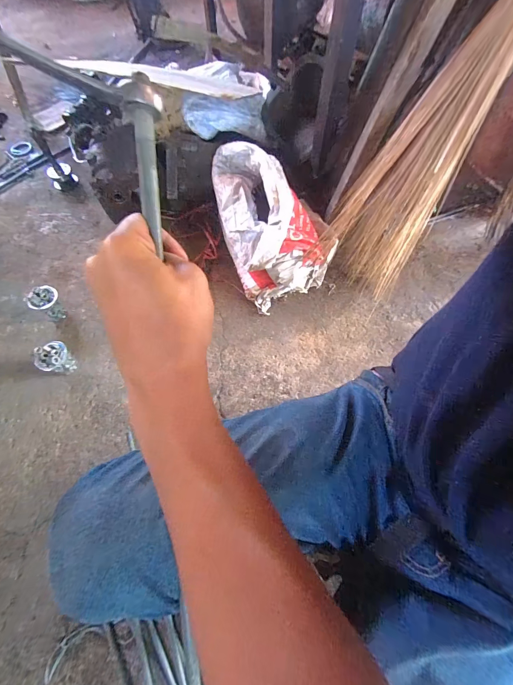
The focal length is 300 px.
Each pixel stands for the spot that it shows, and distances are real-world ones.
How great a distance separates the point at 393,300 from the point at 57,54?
215.3 centimetres

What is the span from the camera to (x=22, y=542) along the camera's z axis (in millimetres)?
634

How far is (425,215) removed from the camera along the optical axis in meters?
0.772

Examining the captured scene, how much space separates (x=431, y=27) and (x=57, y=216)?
114.2cm

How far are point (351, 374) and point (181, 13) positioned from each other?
213.2 centimetres

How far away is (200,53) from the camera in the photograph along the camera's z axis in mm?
1578

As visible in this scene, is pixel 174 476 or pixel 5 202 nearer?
pixel 174 476

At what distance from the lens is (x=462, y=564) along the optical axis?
29.8 cm

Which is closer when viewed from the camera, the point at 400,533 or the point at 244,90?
the point at 400,533

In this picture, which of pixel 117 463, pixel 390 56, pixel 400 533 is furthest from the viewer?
pixel 390 56

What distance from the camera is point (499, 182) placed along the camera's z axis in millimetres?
955

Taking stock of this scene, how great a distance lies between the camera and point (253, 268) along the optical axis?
0.745 metres

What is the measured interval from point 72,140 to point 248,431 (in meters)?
1.358

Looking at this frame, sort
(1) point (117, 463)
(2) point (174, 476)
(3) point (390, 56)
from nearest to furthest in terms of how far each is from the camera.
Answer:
(2) point (174, 476) → (1) point (117, 463) → (3) point (390, 56)

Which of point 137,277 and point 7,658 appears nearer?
point 137,277

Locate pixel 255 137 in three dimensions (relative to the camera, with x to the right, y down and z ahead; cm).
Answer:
(-0.4, -69.6, 100.5)

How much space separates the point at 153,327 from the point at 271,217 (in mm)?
625

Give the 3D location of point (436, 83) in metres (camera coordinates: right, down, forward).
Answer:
(0.355, -0.509, 0.591)

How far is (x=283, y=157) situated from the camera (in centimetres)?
101.7

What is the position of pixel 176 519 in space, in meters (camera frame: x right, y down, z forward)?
(-0.036, 0.080, 0.137)

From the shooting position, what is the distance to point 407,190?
0.753 meters

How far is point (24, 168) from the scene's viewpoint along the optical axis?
1134mm

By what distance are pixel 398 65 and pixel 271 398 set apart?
0.782 m
